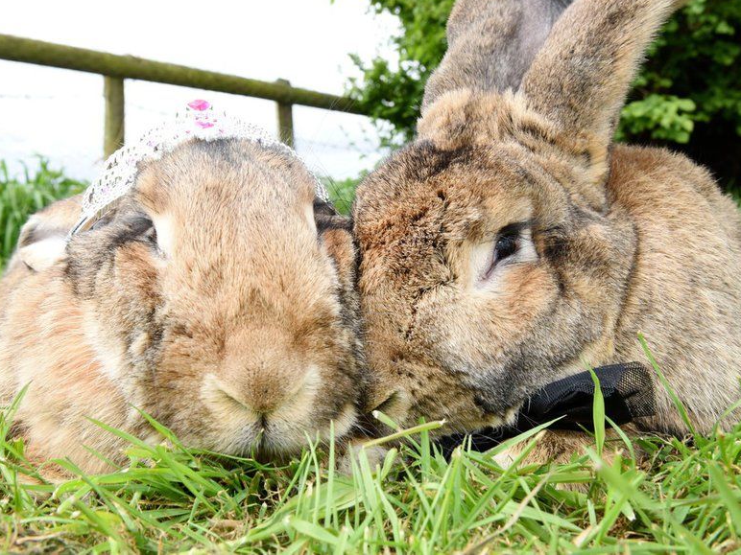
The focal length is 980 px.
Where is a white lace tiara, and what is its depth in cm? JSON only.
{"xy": [164, 144], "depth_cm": 57.5}
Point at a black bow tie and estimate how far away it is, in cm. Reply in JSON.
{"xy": [574, 404], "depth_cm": 49.9}
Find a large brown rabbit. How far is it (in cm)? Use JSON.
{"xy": [561, 215], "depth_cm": 53.4}
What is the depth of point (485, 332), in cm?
48.8
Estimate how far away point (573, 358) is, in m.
0.514
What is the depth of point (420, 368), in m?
0.486
